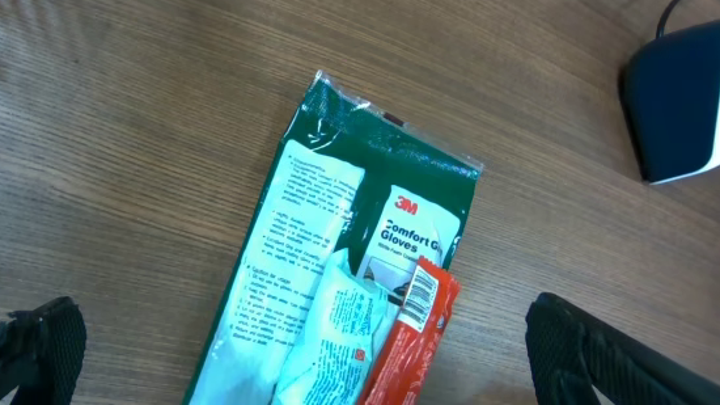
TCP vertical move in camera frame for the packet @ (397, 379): Down.
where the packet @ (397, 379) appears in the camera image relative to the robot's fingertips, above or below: Below.
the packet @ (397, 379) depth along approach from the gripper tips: 8.3 cm.
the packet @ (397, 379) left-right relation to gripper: Right.
